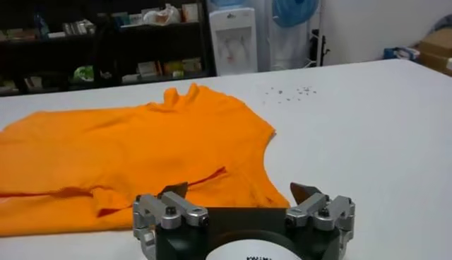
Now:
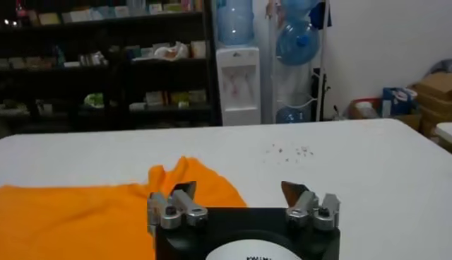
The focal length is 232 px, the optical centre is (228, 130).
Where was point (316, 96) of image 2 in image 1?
[314, 58]
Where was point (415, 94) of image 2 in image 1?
[418, 53]
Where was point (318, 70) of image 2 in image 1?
[316, 31]
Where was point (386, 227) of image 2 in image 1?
[398, 148]
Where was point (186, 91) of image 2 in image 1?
[180, 60]
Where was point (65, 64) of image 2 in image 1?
[49, 35]
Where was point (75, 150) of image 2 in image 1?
[62, 106]
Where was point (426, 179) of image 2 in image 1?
[439, 106]
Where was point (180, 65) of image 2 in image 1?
[172, 30]
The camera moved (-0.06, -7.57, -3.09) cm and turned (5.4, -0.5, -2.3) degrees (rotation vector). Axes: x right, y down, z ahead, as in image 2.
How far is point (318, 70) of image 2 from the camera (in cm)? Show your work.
Same point in image 1: (316, 31)
Lens distortion: small
Corrected for the turn = (316, 31) rotated by (-5.4, 0.5, 2.3) degrees = (319, 59)
Disparity in y = 59 - 70 = -11 px
Pixels from centre = 59 - 130 = -71 px
Depth = (focal length * move down - pixels from centre * move ahead) / disparity = (232 * (-7.57) - (-71) * (-3.09)) / (-11) = (-1756.24 - 219.39) / (-11) = -1975.63 / (-11) = 179.6 cm
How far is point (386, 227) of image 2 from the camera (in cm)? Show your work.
Same point in image 1: (398, 148)
Lens distortion: small
Corrected for the turn = (398, 148) rotated by (-5.4, 0.5, 2.3) degrees = (402, 177)
Disparity in y = 177 - 227 = -50 px
Pixels from centre = 177 - 130 = 47 px
Depth = (focal length * move down - pixels from centre * move ahead) / disparity = (232 * (-7.57) - 47 * (-3.09)) / (-50) = (-1756.24 - (-145.23)) / (-50) = -1611.01 / (-50) = 32.2 cm
